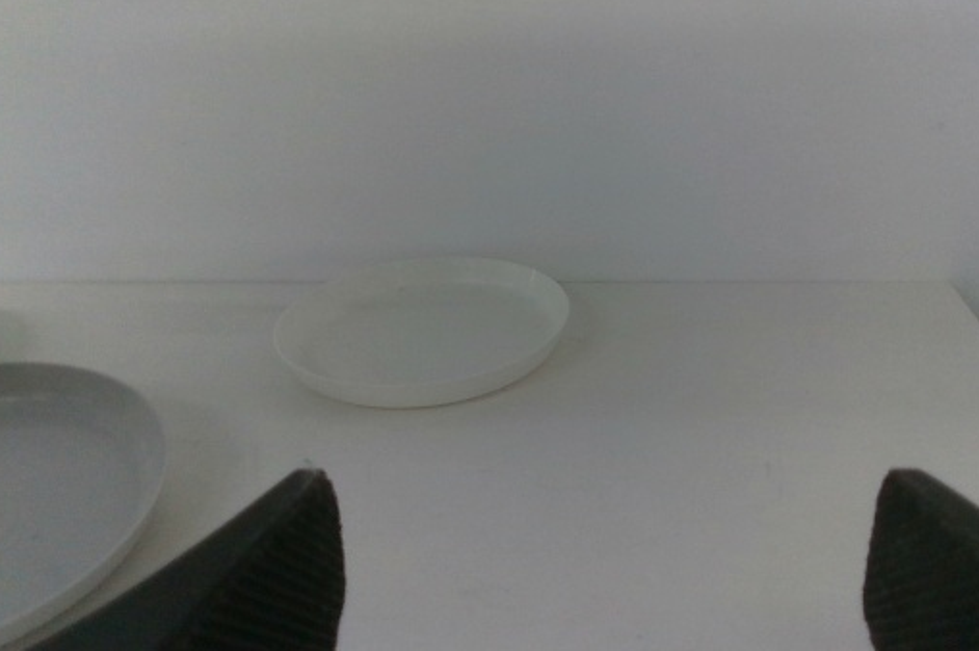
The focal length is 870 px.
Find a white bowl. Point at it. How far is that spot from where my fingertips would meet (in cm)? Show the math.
Where the fingertips would meet: pixel (599, 543), depth ≈ 11.9 cm
White bowl: pixel (426, 330), depth ≈ 58.0 cm
Ahead = object depth − fingertip depth = 58.0 − 11.9 = 46.1 cm
Right of the fingertips ≈ -8.7 cm
Down from the fingertips ≈ -1.8 cm
Straight-line distance = √(ahead² + right² + down²) = √(46.1² + (-8.7)² + (-1.8)²) = 46.9 cm
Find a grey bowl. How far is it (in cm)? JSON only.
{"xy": [20, 478], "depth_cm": 43.8}
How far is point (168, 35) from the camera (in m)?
0.59
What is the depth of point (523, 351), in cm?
54.2
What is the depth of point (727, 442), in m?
0.46
